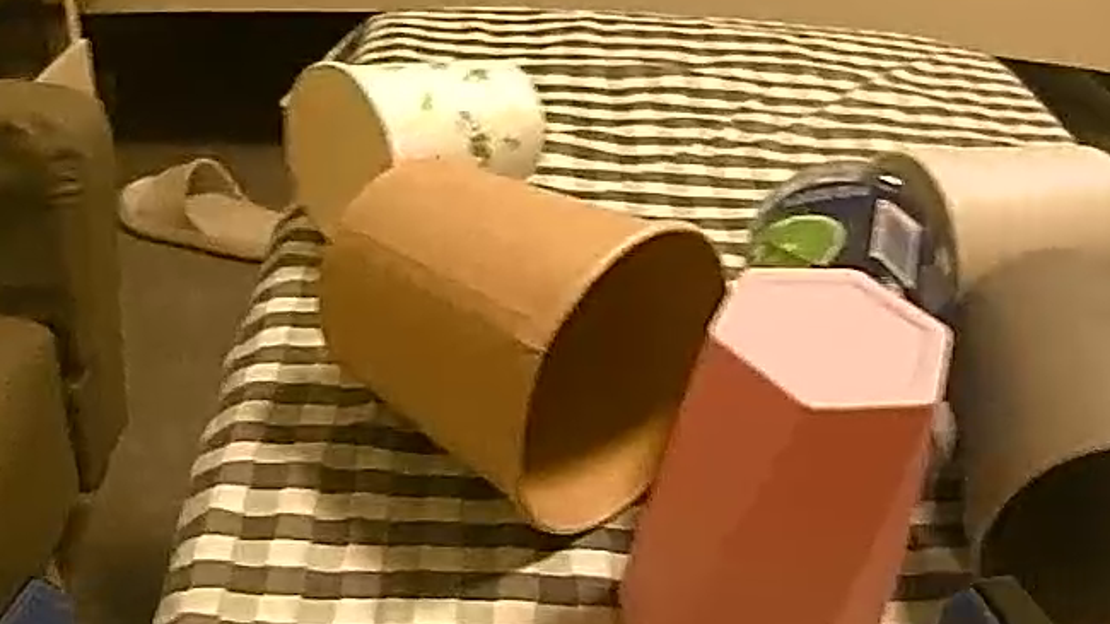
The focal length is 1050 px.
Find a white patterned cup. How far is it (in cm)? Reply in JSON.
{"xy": [422, 123], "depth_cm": 36.6}
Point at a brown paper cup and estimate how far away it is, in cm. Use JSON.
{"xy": [508, 337], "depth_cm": 24.3}
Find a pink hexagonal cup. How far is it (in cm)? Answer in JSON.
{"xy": [781, 500], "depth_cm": 19.7}
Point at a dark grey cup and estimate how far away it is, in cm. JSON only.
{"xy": [1080, 448], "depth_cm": 21.8}
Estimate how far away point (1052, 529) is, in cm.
26.7
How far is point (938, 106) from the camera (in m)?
0.533
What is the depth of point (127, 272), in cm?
125.8
